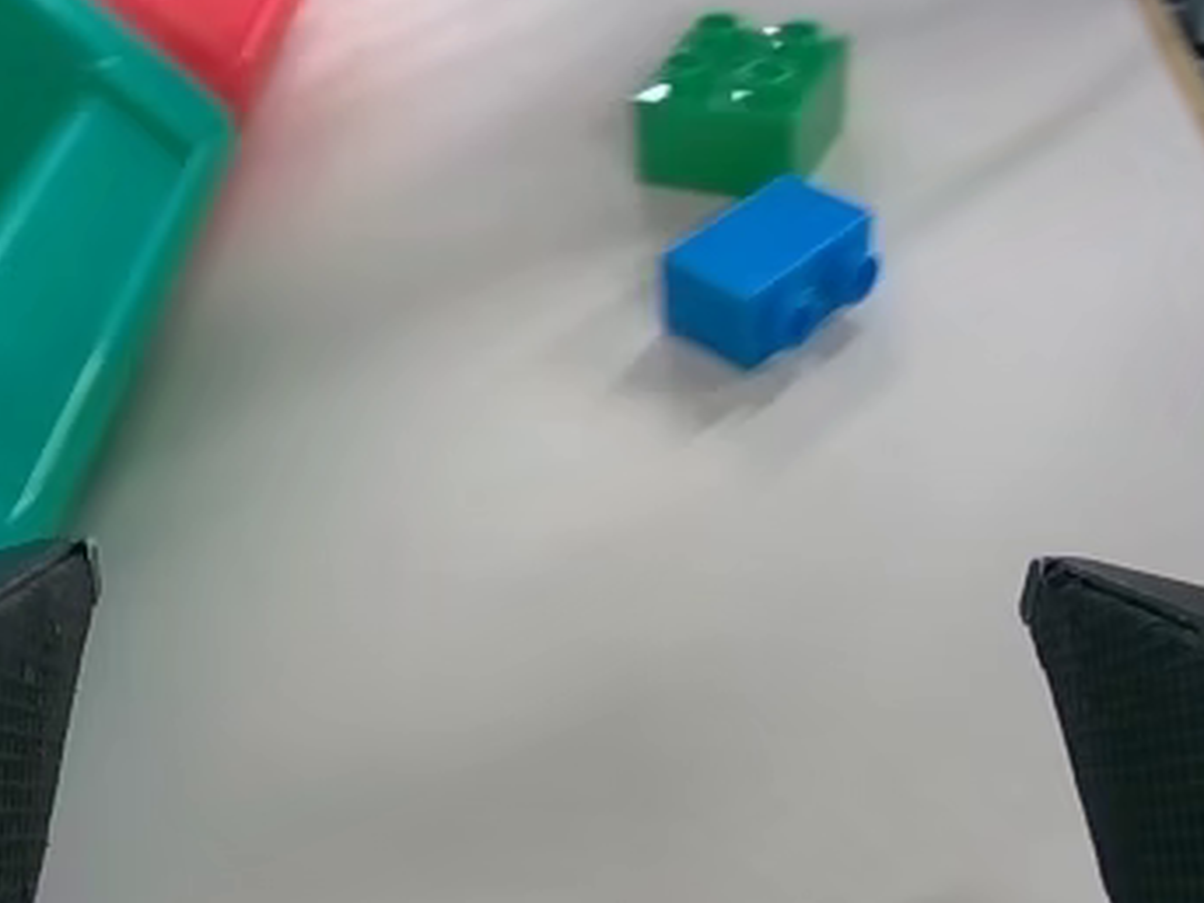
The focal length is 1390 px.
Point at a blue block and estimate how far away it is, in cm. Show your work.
Position in the image: (782, 260)
Opposite edges: (677, 335), (862, 208)
Span in the image = sqrt((862 - 677)**2 + (335 - 208)**2) = 224 px
Actual span ~ 3.7 cm
Distance from the camera = focal length * actual span / span in the image = 1390 * 3.7 / 224 = 23.0 cm
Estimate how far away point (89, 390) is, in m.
0.205
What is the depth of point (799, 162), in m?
0.258
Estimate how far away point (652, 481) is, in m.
0.217
